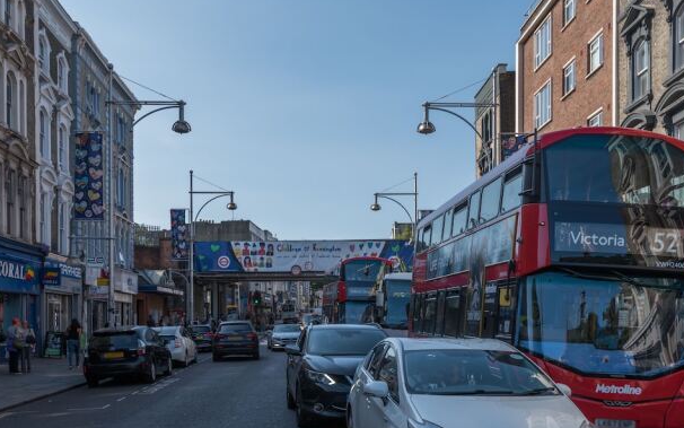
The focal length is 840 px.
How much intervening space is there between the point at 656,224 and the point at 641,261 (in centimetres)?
57

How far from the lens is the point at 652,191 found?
10700 mm

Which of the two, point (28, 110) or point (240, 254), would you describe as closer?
point (28, 110)

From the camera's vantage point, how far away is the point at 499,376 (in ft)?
26.0

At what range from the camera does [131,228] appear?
5000 centimetres

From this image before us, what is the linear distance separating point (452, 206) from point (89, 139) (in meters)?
22.4

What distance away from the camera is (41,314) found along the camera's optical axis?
3301 centimetres

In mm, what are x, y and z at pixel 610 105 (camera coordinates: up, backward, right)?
(3447, -26899, 8527)

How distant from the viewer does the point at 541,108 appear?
114 feet

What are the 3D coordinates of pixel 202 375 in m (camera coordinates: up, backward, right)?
(-4.67, -24.44, -4.04)

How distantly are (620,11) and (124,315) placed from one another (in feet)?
108

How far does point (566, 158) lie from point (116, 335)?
14.1 meters

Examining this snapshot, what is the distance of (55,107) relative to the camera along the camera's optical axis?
3515cm

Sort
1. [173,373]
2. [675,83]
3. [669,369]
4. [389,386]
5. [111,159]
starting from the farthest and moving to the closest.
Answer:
[111,159]
[173,373]
[675,83]
[669,369]
[389,386]

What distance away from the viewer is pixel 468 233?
1401 centimetres

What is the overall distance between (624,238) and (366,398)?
3.95 meters

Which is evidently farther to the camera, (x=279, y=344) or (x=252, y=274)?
(x=252, y=274)

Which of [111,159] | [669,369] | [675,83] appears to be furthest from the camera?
[111,159]

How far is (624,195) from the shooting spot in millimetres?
10636

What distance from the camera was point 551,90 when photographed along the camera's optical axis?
3341cm

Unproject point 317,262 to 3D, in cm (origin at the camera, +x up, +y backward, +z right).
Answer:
(-335, -5822, -167)

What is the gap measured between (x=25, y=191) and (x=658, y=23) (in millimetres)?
22407
